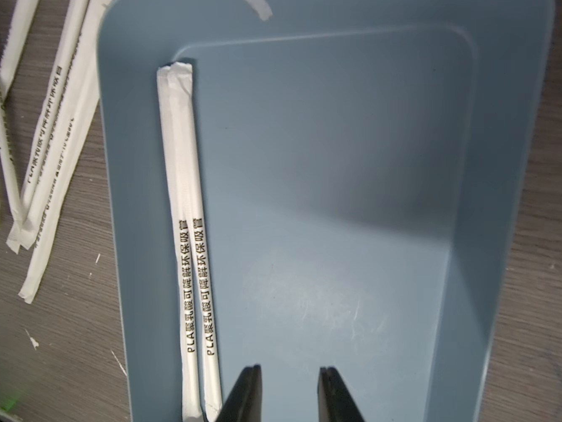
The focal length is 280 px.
estimated depth of the spot at pixel x=370, y=258:
14.8 cm
viewer distance to the spot at pixel x=271, y=333:
17.6 cm
viewer distance to the spot at pixel x=81, y=227:
23.1 cm
